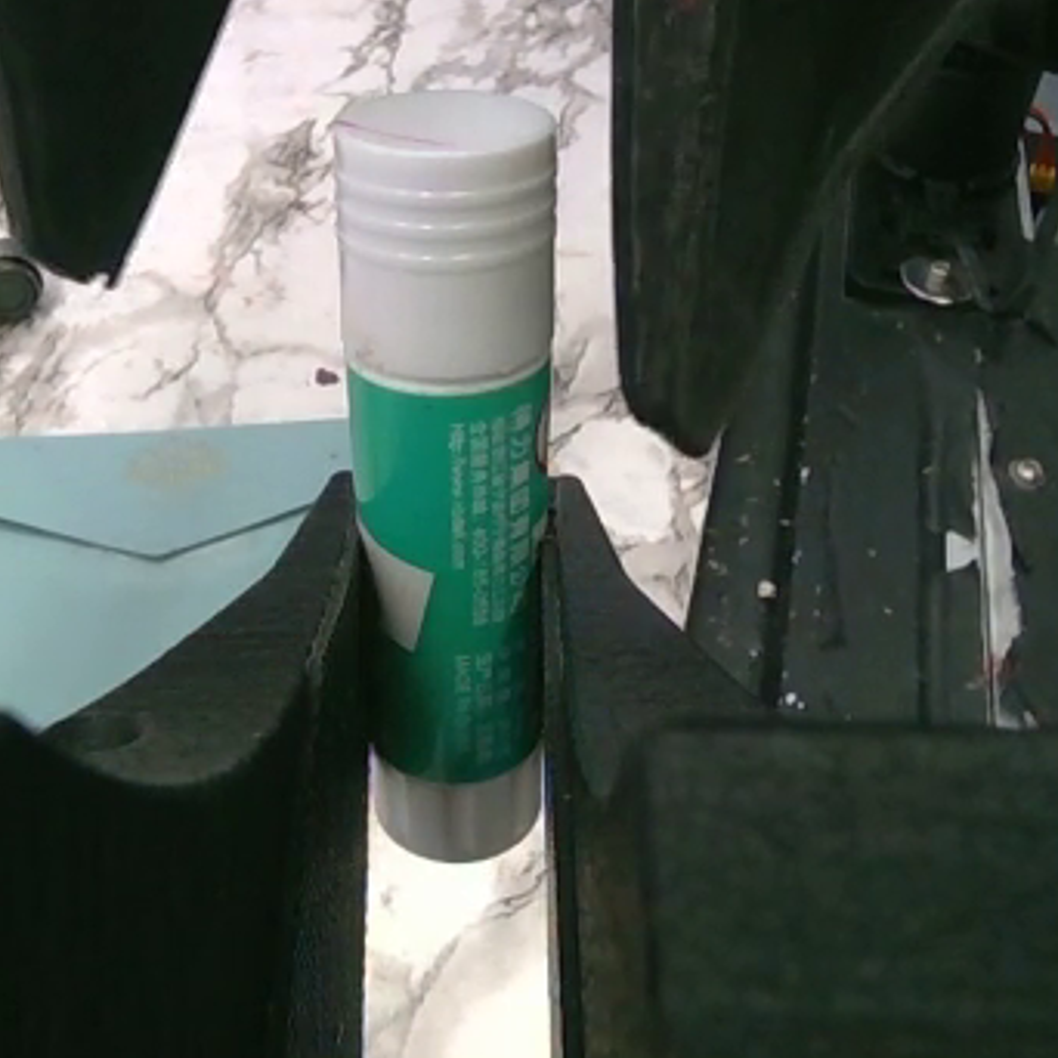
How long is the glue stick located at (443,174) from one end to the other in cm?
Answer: 7.6 cm
